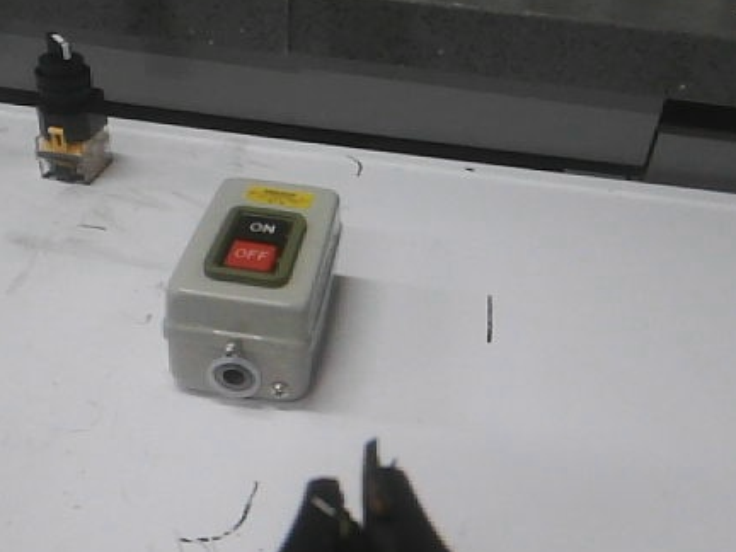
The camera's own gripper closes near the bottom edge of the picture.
Prompt: Is the grey switch box seen at column 253, row 307 further left than the gripper is?
Response: yep

Prompt: What's the along-axis gap between the gripper tips and the grey switch box seen at column 253, row 307? No need to be exact. Tell me briefly.
Response: 19 centimetres.

